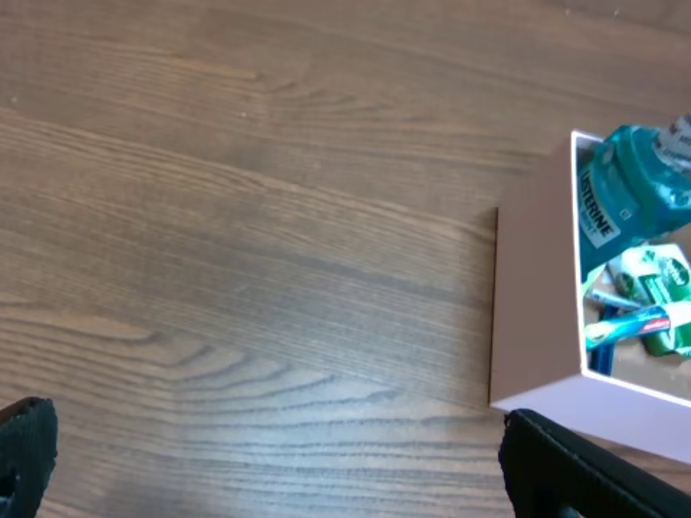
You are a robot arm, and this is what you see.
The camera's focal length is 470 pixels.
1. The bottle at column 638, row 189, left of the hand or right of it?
Right
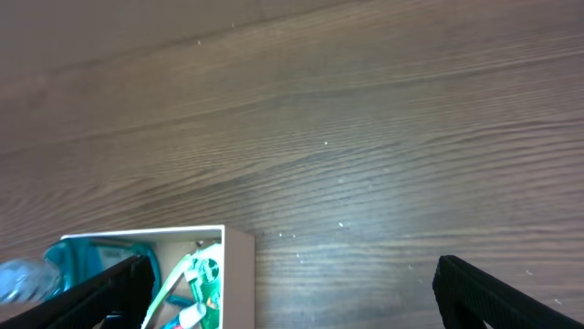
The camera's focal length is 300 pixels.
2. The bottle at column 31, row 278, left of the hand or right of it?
Left
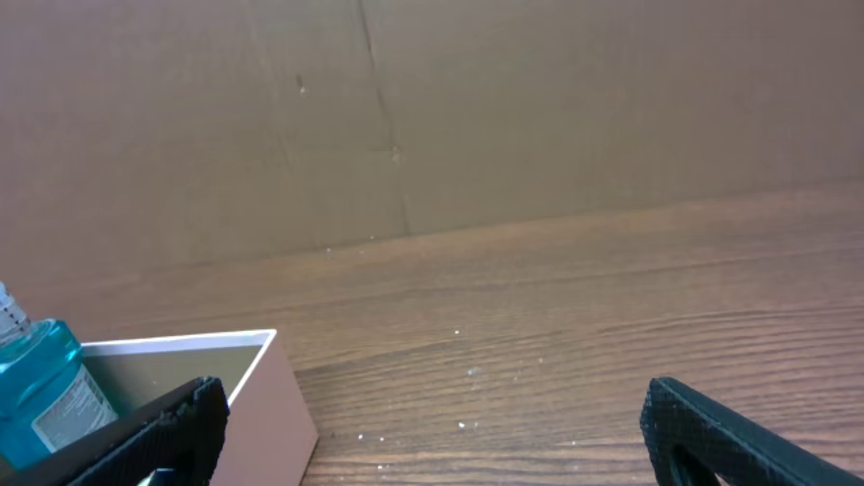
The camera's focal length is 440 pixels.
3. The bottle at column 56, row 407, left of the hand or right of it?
Left
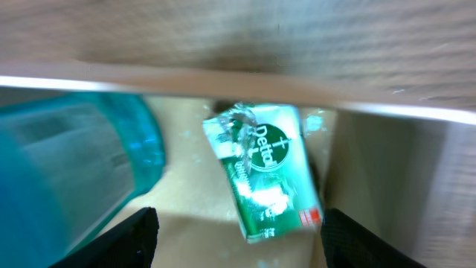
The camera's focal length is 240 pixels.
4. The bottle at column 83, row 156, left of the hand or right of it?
Left
